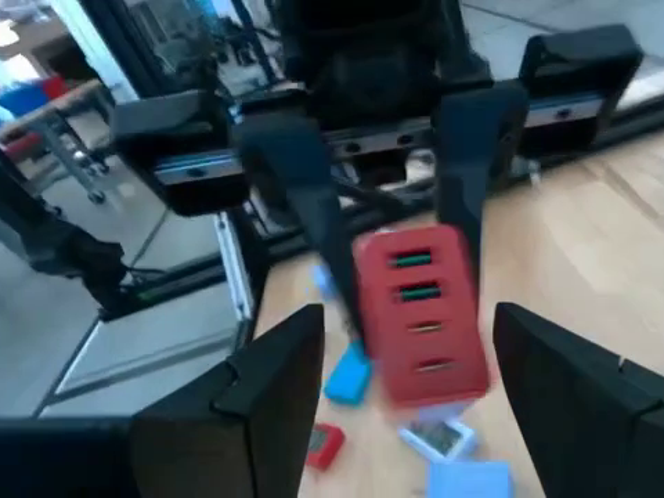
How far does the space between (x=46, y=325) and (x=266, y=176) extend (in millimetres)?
3300

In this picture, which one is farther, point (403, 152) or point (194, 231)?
point (194, 231)

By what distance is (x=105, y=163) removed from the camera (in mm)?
5296

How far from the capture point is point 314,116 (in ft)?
0.556

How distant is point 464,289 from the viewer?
4.41 inches

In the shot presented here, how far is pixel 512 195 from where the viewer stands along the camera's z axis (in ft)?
1.925

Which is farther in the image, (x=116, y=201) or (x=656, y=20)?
(x=116, y=201)

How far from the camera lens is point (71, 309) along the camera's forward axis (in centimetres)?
297.5

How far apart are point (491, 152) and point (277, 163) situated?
2.79 inches

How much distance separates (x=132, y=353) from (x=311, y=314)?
8.029 feet

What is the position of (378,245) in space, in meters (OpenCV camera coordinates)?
(0.013, -0.001, 0.119)

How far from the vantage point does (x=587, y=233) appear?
473mm

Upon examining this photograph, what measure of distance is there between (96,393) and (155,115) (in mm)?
2341

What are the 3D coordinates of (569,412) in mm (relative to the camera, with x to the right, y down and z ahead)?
(39, 27, 71)

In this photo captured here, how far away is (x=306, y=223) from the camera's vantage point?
0.483 ft

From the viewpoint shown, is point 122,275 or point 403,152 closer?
point 403,152

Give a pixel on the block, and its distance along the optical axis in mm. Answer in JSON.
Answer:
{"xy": [417, 317], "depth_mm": 109}

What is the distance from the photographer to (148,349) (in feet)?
7.437
